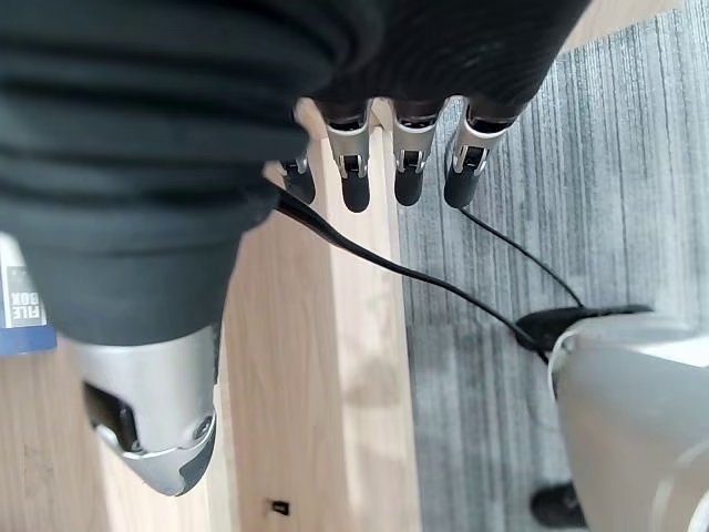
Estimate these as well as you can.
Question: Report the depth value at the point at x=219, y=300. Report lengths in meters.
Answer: Around 0.065 meters.

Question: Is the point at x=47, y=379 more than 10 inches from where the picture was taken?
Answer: yes

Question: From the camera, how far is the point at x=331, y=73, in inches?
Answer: It's about 2.6 inches away.

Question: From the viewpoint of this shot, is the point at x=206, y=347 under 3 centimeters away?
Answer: no

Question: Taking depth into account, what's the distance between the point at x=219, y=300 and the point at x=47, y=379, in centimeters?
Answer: That's roughly 34.5 centimeters.

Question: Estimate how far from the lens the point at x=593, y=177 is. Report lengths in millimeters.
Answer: It's about 531 millimeters away.

